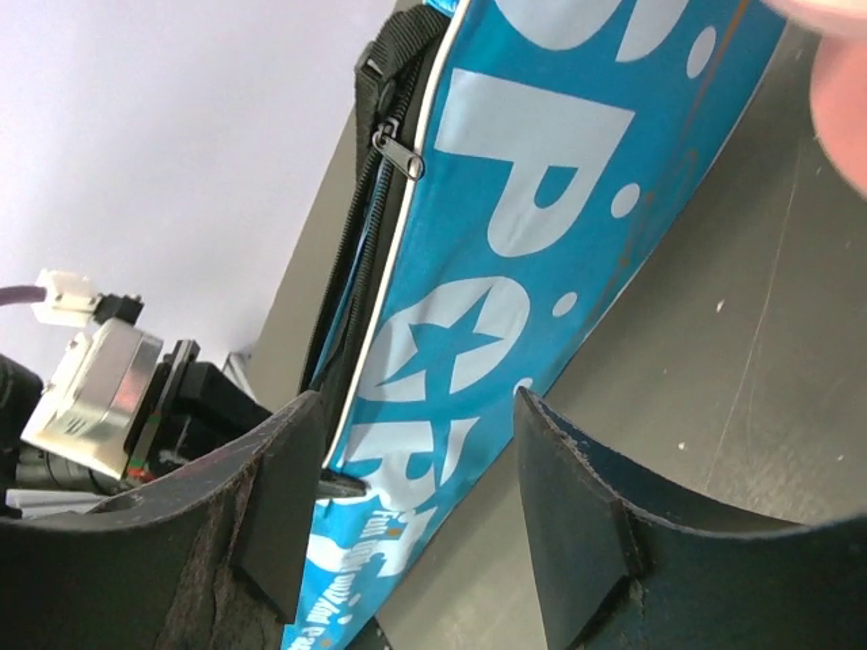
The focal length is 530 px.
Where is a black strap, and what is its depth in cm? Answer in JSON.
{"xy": [411, 30], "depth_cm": 16.3}
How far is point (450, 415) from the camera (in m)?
0.302
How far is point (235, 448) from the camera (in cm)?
10.2
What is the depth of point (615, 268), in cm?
29.6
